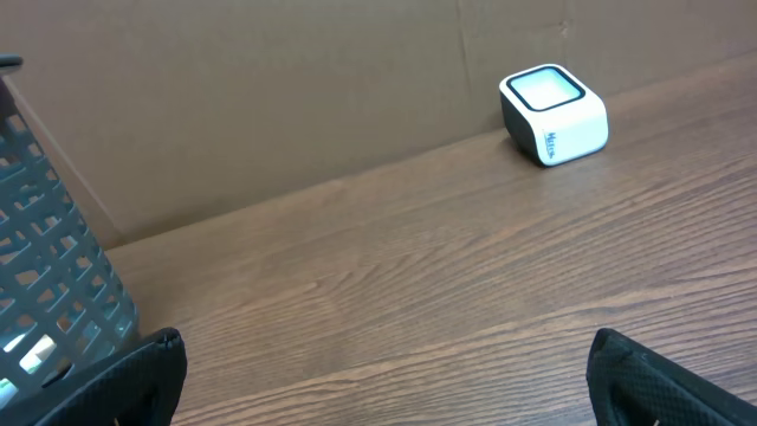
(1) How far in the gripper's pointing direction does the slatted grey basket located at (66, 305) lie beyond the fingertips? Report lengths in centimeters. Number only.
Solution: 16.3
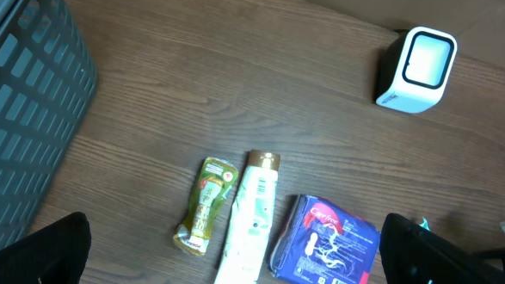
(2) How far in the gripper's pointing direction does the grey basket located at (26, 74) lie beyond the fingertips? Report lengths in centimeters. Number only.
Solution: 18.0
